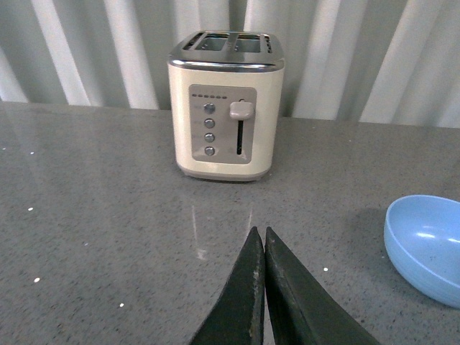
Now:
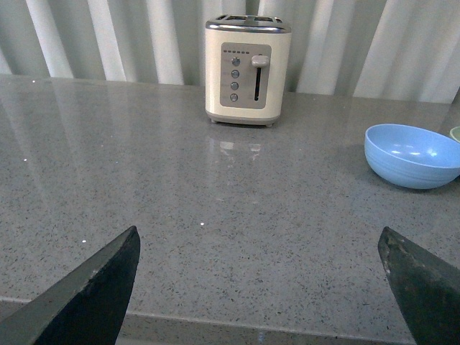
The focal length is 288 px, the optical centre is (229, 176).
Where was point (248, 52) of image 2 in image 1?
[225, 97]
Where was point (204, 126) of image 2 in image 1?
[175, 180]
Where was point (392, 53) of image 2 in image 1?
[407, 72]
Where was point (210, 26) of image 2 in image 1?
[175, 62]
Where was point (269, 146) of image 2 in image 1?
[257, 217]
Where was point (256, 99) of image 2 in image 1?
[238, 153]
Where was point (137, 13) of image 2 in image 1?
[97, 26]
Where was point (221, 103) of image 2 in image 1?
[194, 157]
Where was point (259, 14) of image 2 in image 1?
[245, 29]
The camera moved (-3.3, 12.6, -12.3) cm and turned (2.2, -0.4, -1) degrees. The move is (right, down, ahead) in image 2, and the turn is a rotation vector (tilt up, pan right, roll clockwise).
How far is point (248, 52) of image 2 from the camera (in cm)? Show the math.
Same point in image 1: (225, 97)
Lens distortion: small
Without the rotation = (225, 97) rotated by (-2.2, 0.4, 1) degrees = (228, 109)
Shift in y = 109 - 52 = 57 px
Pixels from centre = 109 - 176 = -67 px
Depth = (focal length · move down - pixels from centre · move ahead) / shift = (288 · 12.6 - (-67) · (-12.3)) / 57 = (3628.8 - 824.1) / 57 = 2804.7 / 57 = 49.2 cm
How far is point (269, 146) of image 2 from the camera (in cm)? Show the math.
Same point in image 1: (257, 217)
Lens distortion: small
Without the rotation = (257, 217) rotated by (-2.2, 0.4, 1) degrees = (258, 229)
Shift in y = 229 - 146 = 83 px
Pixels from centre = 229 - 176 = 53 px
Depth = (focal length · move down - pixels from centre · move ahead) / shift = (288 · 12.6 - 53 · (-12.3)) / 83 = (3628.8 - (-651.9)) / 83 = 4280.7 / 83 = 51.6 cm
